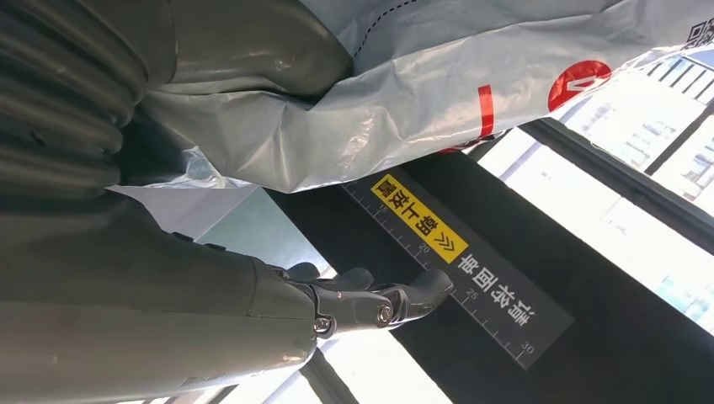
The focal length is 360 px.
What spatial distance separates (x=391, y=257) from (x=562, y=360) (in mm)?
133

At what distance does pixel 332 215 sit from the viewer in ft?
1.038

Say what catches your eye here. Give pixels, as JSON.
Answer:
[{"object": "bag", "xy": [438, 93]}]

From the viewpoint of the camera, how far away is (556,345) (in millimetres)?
236

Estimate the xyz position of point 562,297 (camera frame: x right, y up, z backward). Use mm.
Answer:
(140, -62, -245)

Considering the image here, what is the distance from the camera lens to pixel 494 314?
25.4 centimetres

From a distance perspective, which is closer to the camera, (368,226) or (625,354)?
(625,354)

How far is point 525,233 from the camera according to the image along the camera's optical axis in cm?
26.8

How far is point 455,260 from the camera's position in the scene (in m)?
0.275

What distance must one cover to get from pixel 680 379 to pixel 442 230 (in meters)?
0.164

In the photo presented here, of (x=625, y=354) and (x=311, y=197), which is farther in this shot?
(x=311, y=197)

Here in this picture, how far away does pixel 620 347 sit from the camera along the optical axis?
22.4 cm

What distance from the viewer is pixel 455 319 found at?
26.0cm

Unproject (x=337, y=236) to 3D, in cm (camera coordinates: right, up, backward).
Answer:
(-1.6, -2.6, -30.8)

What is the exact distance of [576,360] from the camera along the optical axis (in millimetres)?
229

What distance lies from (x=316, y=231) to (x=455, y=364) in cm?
15.1

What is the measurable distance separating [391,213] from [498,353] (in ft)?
0.425
